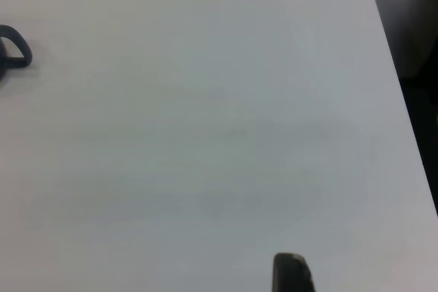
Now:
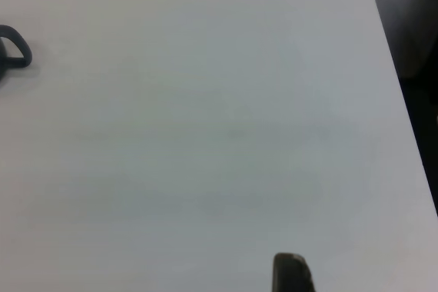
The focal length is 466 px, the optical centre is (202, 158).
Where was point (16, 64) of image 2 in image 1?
[16, 64]
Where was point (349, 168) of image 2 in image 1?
[348, 168]
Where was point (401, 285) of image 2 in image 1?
[400, 285]
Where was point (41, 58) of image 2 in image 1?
[41, 58]
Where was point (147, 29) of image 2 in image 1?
[147, 29]
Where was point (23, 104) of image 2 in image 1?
[23, 104]
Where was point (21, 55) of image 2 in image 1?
[22, 55]
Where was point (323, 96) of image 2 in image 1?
[322, 96]
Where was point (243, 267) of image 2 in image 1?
[243, 266]
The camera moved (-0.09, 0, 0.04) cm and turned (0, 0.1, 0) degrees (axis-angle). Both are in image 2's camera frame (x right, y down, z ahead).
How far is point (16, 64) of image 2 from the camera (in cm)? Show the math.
In image 1: (16, 64)
Lens distortion: small
With the camera's turn undone = (16, 64) rotated by (0, -0.1, 0) degrees = (15, 64)
Shift in x = 15 - 16 = -1 px, too small to triangulate
Estimated depth ≈ 56.5 cm
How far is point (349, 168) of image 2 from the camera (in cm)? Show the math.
In image 1: (348, 168)
Lens distortion: small
With the camera's turn undone = (348, 168) rotated by (0, -0.1, 0) degrees = (347, 168)
Shift in x = 347 - 349 = -2 px, too small to triangulate
Estimated depth ≈ 52.6 cm
